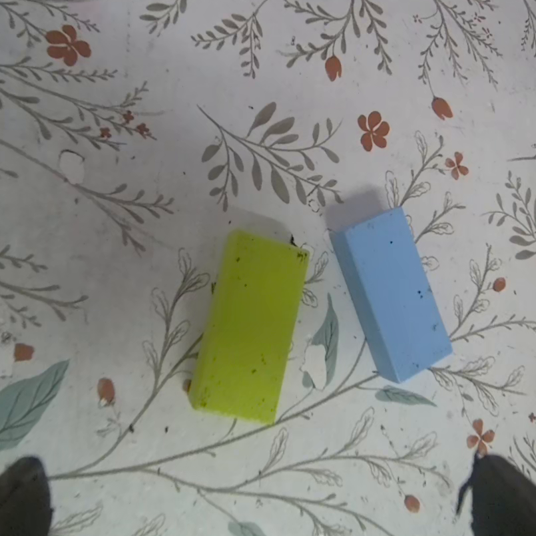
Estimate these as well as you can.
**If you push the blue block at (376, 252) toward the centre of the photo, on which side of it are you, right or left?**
right

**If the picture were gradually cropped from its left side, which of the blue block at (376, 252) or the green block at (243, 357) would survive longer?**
the blue block

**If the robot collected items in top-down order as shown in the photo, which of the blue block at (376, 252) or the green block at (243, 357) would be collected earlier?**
the blue block

